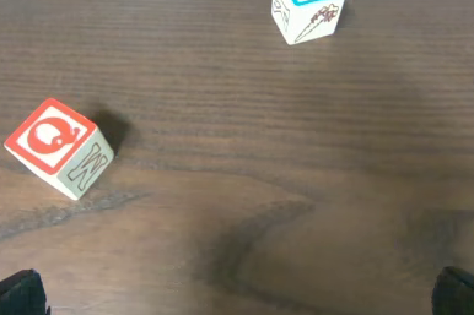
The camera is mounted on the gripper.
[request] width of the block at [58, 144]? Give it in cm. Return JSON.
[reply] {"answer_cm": 4.0}
